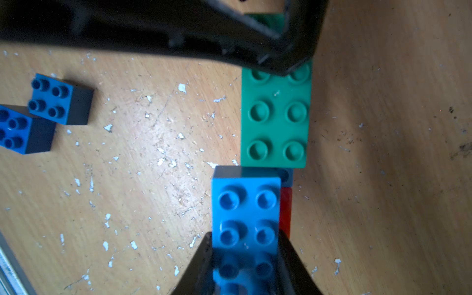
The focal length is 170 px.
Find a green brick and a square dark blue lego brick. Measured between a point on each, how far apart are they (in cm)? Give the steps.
Green brick: at (276, 99), depth ~ 7.1 cm
Square dark blue lego brick: at (61, 100), depth ~ 13.6 cm
Difference across the image ~ 16.4 cm
Depth difference = 13.6 - 7.1 = 6.5 cm
Straight-line distance = sqrt(difference across the image**2 + depth difference**2) = sqrt(16.4**2 + 6.5**2) = 17.6 cm
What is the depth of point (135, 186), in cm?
16.1
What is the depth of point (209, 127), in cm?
15.2
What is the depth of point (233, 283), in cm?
6.4
